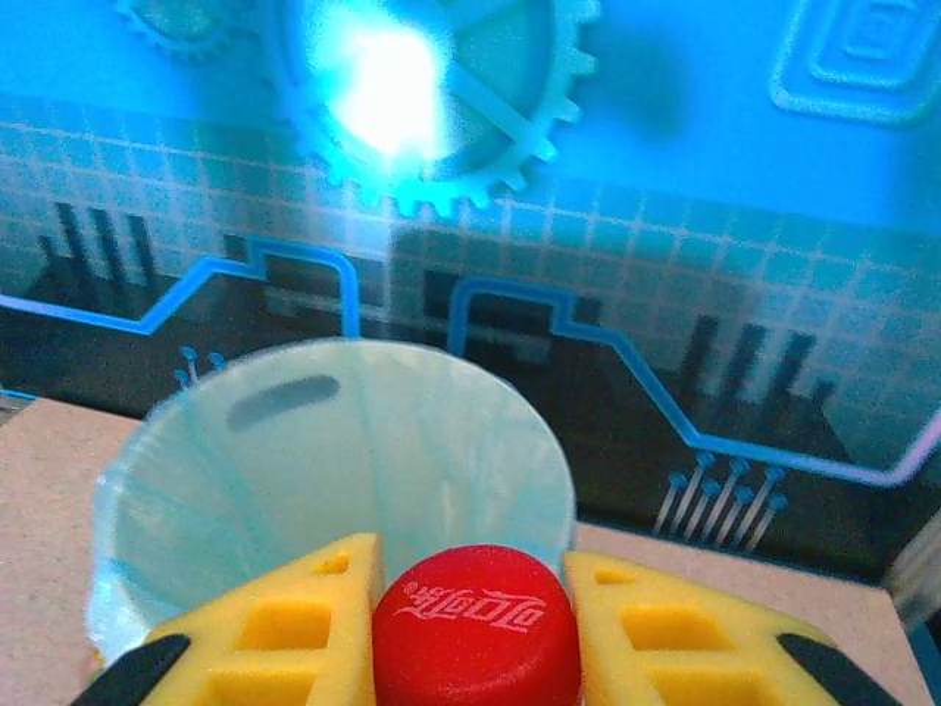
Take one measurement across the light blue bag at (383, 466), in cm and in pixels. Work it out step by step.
Physical size ≈ 26.4 cm
Edge pixels: (94, 526), (551, 432)
Apparent size = √((551 - 94)² + (526 - 432)²) = 467 px
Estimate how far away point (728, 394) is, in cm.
57.2
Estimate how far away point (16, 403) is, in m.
0.797
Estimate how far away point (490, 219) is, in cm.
52.2
